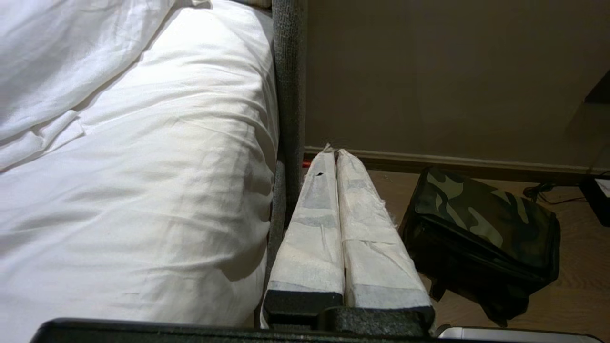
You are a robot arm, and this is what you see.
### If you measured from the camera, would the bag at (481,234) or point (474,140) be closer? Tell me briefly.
That's the bag at (481,234).

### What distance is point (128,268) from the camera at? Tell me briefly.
Close to 225 mm.

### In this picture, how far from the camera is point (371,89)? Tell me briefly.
Close to 842 mm.

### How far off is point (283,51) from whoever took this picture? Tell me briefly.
Point (283,51) sits about 489 mm away.

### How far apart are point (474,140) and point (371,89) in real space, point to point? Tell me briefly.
Estimated: 380 mm.

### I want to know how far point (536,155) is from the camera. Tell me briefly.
Approximately 971 mm.

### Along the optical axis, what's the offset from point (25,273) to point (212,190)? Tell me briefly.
Point (212,190) is 82 mm farther back.

